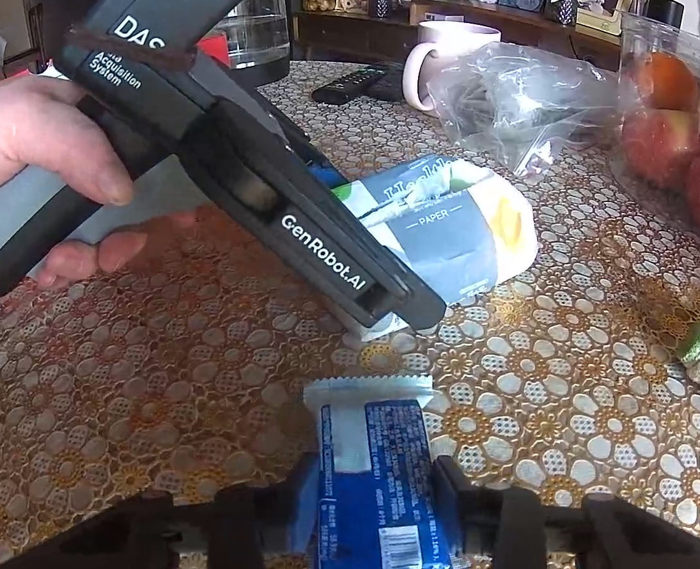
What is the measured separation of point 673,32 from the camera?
32.5 centimetres

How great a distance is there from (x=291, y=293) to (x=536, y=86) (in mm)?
260

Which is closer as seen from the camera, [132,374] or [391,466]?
[391,466]

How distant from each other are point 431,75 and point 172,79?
345 millimetres

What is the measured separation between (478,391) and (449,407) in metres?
0.016

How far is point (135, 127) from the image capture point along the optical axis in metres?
0.124

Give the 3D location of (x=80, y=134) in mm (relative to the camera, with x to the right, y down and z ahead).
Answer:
(-87, -51, 132)

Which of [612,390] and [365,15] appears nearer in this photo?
[612,390]

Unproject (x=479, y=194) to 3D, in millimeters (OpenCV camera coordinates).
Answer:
(64, -46, 230)

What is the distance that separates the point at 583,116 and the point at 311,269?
13.40 inches

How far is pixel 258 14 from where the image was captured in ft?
1.689

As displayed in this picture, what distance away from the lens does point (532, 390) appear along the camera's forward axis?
0.627ft

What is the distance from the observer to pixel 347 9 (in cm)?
215.4

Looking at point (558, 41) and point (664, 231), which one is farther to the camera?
point (558, 41)

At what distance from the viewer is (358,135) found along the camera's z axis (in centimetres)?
41.1

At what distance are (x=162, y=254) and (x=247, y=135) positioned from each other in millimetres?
175

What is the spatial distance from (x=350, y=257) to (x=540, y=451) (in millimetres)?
108

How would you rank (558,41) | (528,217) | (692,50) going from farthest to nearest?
(558,41) > (692,50) > (528,217)

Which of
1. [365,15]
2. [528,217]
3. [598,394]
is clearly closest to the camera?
[598,394]

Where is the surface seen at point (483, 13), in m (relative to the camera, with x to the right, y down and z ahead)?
(0.499, -1.094, 1.621)

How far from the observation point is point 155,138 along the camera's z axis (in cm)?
12.6

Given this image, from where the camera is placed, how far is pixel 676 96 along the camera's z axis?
0.319m

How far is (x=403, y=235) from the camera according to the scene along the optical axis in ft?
0.716
